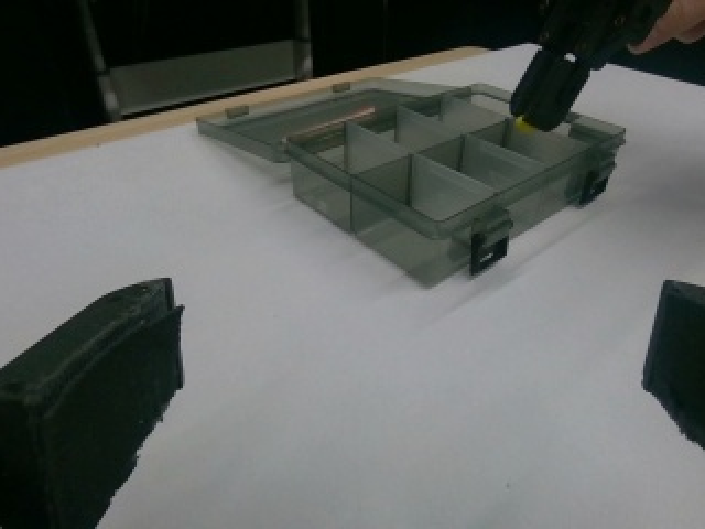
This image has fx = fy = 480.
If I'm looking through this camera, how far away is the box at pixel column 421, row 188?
11.3 in
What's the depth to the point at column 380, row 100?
18.7 in
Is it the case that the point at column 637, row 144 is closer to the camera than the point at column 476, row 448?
No
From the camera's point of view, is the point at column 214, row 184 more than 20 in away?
No
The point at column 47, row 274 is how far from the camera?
10.2 in
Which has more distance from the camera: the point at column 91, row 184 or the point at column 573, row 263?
The point at column 91, row 184
